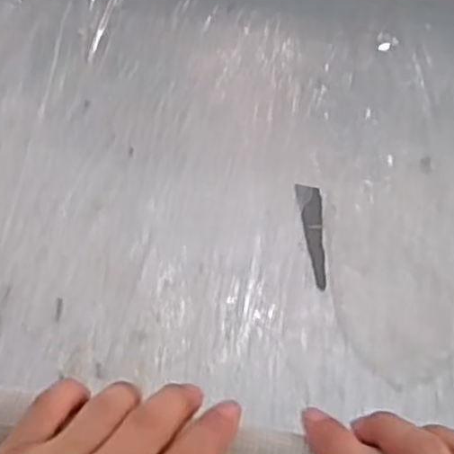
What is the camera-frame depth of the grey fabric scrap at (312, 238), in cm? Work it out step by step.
Opposite edges: (303, 185), (325, 290)
True span across the view ≈ 14.5 cm
Apparent span = sqrt((325 - 303)^2 + (290 - 185)^2) = 107 px
Focal length ≈ 700 px
Depth = focal length * true span / apparent span = 700 * 14.5 / 107 = 94.9 cm
